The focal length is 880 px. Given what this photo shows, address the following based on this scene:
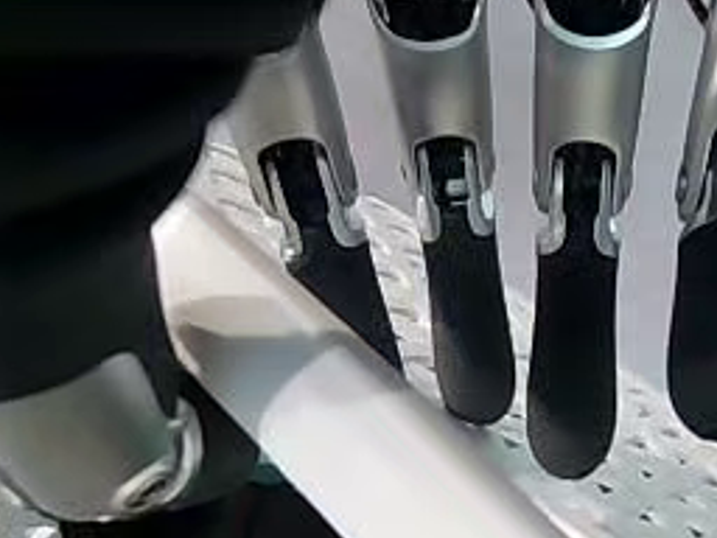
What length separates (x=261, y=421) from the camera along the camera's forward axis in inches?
4.02

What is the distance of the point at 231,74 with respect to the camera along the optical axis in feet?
0.243

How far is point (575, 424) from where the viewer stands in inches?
5.69

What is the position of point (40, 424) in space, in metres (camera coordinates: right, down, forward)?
(-0.028, 0.014, 0.083)

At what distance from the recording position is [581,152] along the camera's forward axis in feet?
0.455

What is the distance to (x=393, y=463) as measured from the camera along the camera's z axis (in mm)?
96

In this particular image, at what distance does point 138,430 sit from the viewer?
96mm

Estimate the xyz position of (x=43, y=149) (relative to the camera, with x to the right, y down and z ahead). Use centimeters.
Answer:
(-1.9, -0.7, 6.1)

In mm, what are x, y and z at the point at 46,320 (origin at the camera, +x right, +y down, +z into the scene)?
(-24, 4, 73)

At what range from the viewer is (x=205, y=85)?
2.80 inches

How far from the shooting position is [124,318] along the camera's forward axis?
8.3 cm

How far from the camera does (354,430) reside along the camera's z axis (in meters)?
0.097
